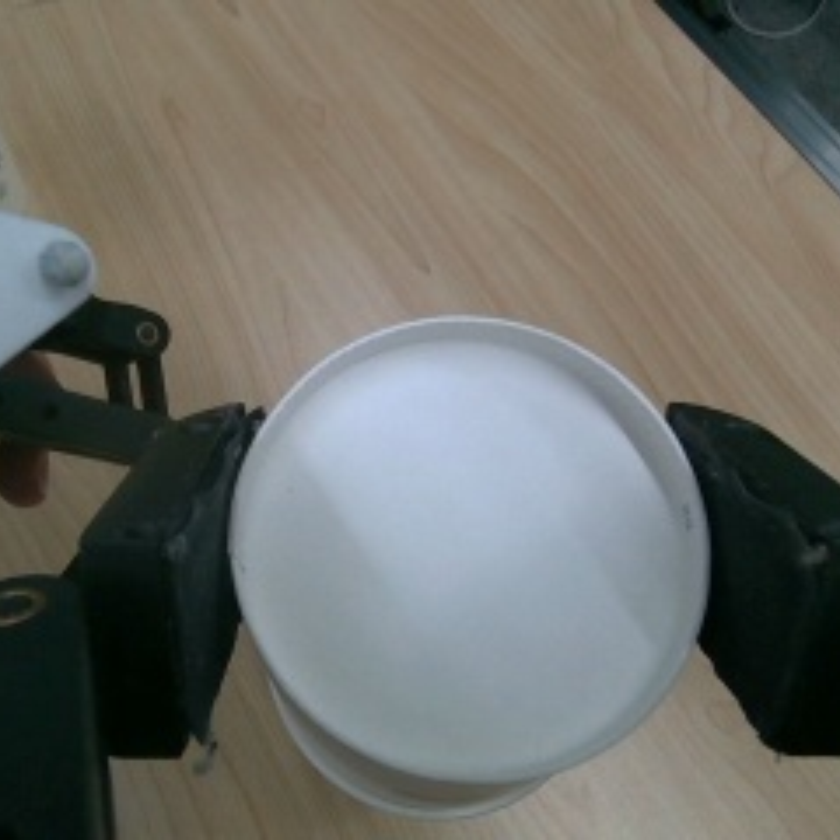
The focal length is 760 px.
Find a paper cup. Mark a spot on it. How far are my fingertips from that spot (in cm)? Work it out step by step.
Where the fingertips would meet: pixel (453, 463), depth ≈ 11.2 cm
Paper cup: pixel (470, 544), depth ≈ 8.5 cm
Forward = object depth - fingertip depth = 8.5 - 11.2 = -2.7 cm
Right of the fingertips ≈ 0.0 cm
Down from the fingertips ≈ 0.7 cm
Straight-line distance = √(forward² + right² + down²) = √((-2.7)² + 0.0² + 0.7²) = 2.8 cm
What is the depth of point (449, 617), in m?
0.082
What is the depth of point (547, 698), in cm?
7.9
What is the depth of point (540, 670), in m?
0.080
